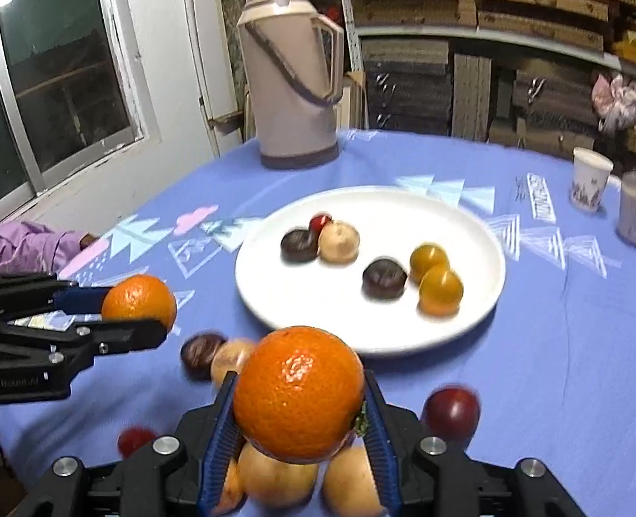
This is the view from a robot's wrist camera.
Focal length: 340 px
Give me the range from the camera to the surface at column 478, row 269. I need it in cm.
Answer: It's roughly 30.8 centimetres from the lens.
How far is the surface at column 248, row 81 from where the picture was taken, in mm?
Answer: Looks like 586 millimetres.
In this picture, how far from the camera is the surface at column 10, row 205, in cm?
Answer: 92.5 centimetres, roughly.
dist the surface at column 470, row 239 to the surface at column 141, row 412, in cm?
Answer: About 35.6 centimetres, straight-line.
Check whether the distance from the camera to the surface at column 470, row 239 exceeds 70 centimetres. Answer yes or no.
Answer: no
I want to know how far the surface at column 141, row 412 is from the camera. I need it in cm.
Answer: It's roughly 22.9 centimetres from the lens.
